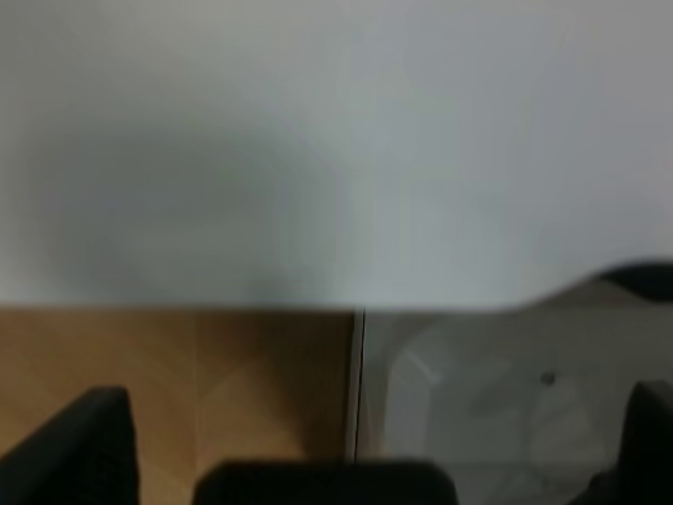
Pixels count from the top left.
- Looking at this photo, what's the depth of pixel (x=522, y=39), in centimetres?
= 24.2
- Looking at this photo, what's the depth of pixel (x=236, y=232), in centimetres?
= 27.8
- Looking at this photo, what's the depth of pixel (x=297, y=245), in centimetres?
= 28.0
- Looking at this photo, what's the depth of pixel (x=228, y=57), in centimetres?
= 24.8
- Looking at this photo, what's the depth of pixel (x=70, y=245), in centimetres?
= 28.3
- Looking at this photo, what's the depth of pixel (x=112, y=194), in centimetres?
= 27.2
